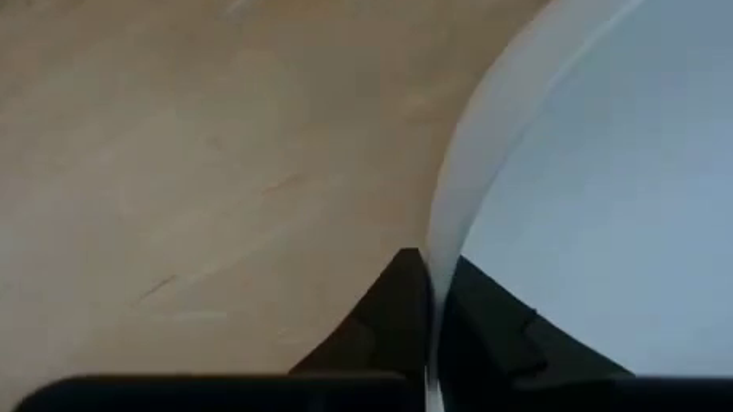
The range from the camera to pixel <725, 361> is 14.6 cm.
The vector from pixel <725, 361> to pixel <110, 363> has a length of 19.3 cm.
The distance between the lens and pixel <110, 363> is 17.9 cm.
Seen from the camera, pixel <85, 139> lies at a depth of 13.7 cm.
The photo places pixel <647, 288> at a depth of 14.0 cm.
Pixel <307, 277> lies at a distance from pixel <371, 42> of about 7.6 cm.
